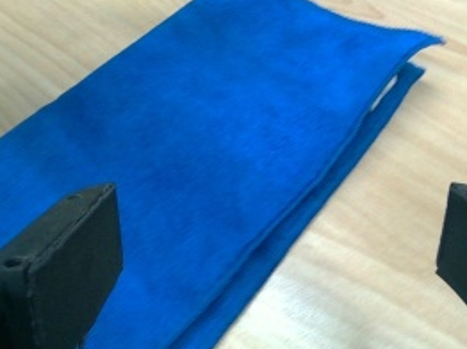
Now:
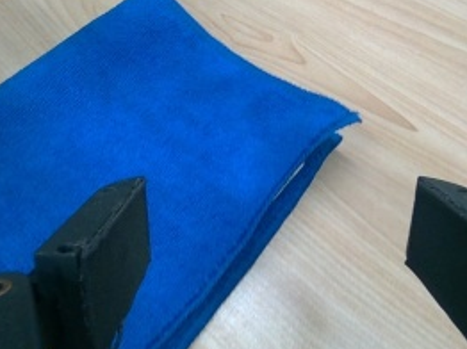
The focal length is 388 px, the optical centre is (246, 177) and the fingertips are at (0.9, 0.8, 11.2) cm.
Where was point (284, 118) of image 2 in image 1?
[372, 50]
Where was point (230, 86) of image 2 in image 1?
[322, 33]
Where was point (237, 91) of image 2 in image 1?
[328, 36]
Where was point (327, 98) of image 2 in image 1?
[410, 30]
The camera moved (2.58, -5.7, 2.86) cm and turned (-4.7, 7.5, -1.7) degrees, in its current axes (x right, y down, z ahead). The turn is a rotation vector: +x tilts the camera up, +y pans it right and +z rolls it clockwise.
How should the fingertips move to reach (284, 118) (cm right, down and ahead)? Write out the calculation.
Match in image 1: (372, 50)
Lens distortion: small
Without the rotation = (372, 50) rotated by (4.7, -7.5, 1.7) degrees = (325, 22)
Shift in y = 22 − 118 = -96 px
Pixels from centre = 22 − 177 = -155 px
Depth = (focal length × move down − pixels from centre × move ahead) / shift = (388 × (-5.7) − (-155) × 2.86) / (-96) = (-2211.6 − (-443.3)) / (-96) = -1768.3 / (-96) = 18.4 cm
Right of the camera = (x − centre x) × depth / focal length = (284 − 246) × 18.4 / 388 = 1.8 cm
Down from the camera = (y − centre y) × depth / focal length = (118 − 177) × 18.4 / 388 = -2.8 cm
From the fingertips = (right, down, depth) − fingertips = (1.8, -2.8, 18.4) − (0.9, 0.8, 11.2) = (0.9, -3.6, 7.2) cm
Between the fingers? no
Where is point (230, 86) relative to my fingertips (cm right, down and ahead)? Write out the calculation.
Match in image 1: (322, 33)
Lens distortion: small
Without the rotation = (322, 33) rotated by (4.7, -7.5, 1.7) degrees = (277, 0)
Shift in y = 0 − 86 = -86 px
Pixels from centre = 0 − 177 = -177 px
Depth = (focal length × move down − pixels from centre × move ahead) / shift = (388 × (-5.7) − (-177) × 2.86) / (-86) = (-2211.6 − (-506.22)) / (-86) = -1705.38 / (-86) = 19.8 cm
Right of the camera = (x − centre x) × depth / focal length = (230 − 246) × 19.8 / 388 = -0.8 cm
Down from the camera = (y − centre y) × depth / focal length = (86 − 177) × 19.8 / 388 = -4.6 cm
From the fingertips = (right, down, depth) − fingertips = (-0.8, -4.6, 19.8) − (0.9, 0.8, 11.2) = (-1.7, -5.4, 8.6) cm
Between the fingers? no
